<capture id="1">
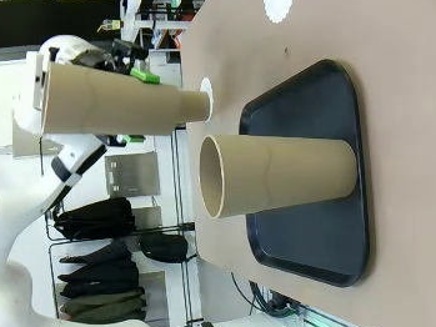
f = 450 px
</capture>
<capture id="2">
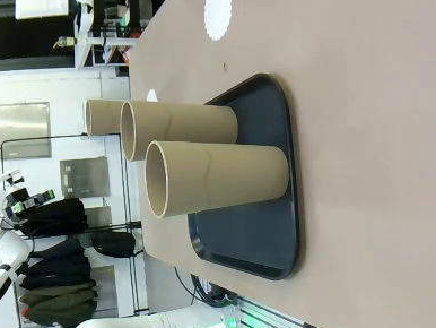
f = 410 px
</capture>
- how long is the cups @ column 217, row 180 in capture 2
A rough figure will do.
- 17 centimeters
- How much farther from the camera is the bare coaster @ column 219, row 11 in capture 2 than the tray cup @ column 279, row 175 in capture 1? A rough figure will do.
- 15 centimeters
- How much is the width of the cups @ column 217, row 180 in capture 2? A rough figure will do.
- 7 centimeters
